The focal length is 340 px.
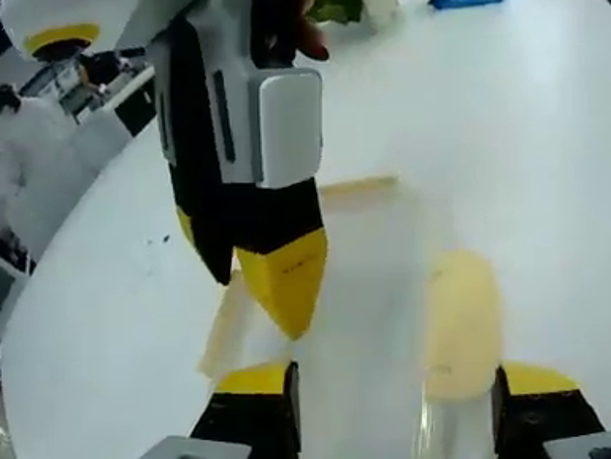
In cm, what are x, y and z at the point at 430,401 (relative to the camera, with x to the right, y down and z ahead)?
(6.3, 9.7, 16.0)

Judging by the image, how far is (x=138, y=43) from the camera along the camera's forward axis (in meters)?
0.104

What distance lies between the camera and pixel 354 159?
328 mm

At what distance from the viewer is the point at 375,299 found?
8.68 inches

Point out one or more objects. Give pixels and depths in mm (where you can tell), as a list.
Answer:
- white table [591,191]: 181 mm
- clear plastic food container [361,350]

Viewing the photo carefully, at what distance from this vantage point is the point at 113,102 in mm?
2482

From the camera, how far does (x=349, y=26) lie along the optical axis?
0.701 metres

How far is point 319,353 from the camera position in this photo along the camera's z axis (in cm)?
21.4

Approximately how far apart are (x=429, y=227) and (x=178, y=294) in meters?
0.247

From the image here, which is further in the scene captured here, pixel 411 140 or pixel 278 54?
pixel 411 140

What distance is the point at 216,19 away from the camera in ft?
0.256

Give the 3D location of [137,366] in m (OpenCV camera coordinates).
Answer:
(-0.176, 0.134, 0.287)

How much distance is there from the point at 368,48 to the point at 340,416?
1.869ft

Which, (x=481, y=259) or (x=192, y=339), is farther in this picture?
(x=192, y=339)

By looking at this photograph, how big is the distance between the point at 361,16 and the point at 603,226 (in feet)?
1.946

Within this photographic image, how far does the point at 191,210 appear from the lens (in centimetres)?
15.4

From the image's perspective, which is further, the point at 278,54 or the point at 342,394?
the point at 342,394

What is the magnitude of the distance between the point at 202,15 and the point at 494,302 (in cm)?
20.0
